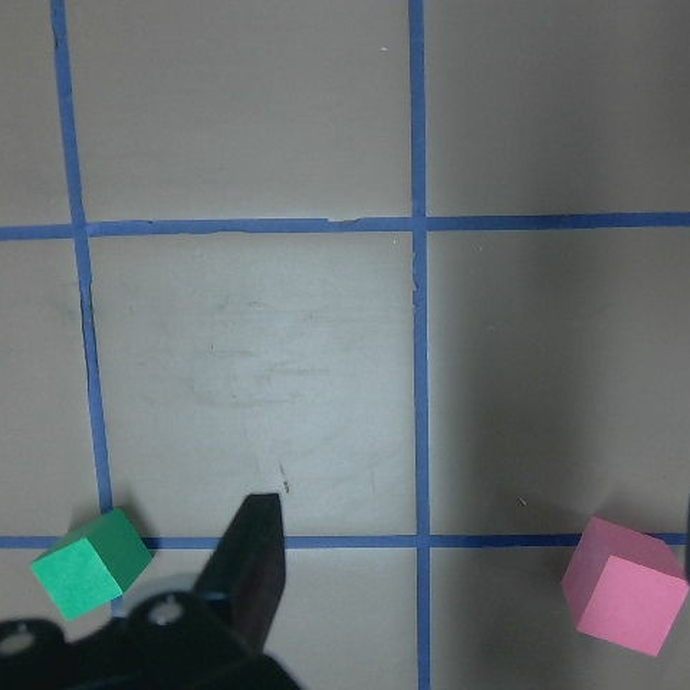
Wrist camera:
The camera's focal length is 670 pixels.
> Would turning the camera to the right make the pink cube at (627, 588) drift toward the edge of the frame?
No.
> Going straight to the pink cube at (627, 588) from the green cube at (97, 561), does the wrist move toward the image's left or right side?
Right.
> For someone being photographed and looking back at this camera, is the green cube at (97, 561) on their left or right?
Right.
